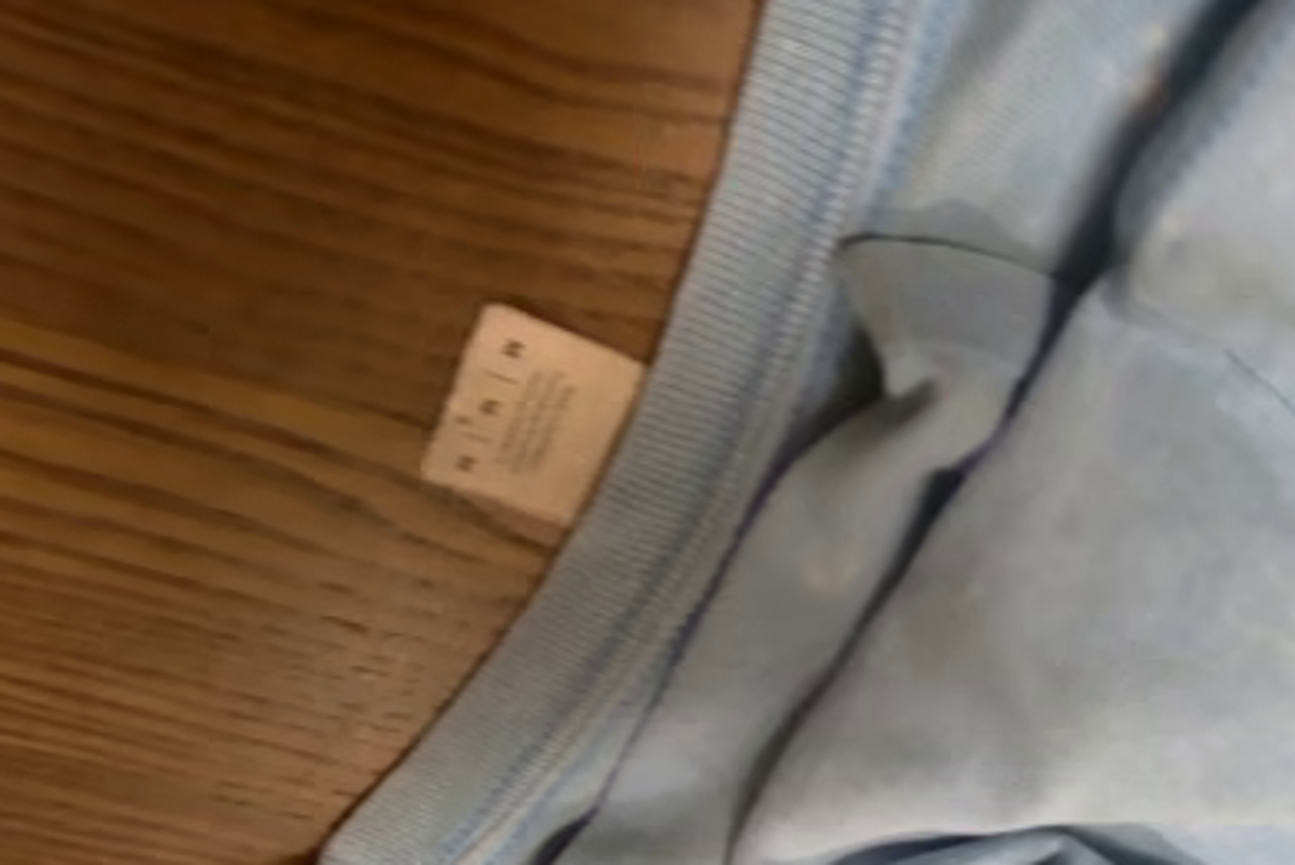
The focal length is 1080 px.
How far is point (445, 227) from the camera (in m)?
0.14
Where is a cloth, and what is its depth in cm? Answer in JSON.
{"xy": [1243, 618], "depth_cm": 14.7}
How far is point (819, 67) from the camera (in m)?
0.13
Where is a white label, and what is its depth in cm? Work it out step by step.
Position in the image: (544, 392)
Edges: (501, 504), (564, 332)
Size in pixels = √((564 − 501)² + (504 − 332)²) = 183 px
Physical size ≈ 2.6 cm
Distance = focal length × physical size / size in pixels = 1080 × 2.6 / 183 = 15.3 cm
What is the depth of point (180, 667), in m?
0.16
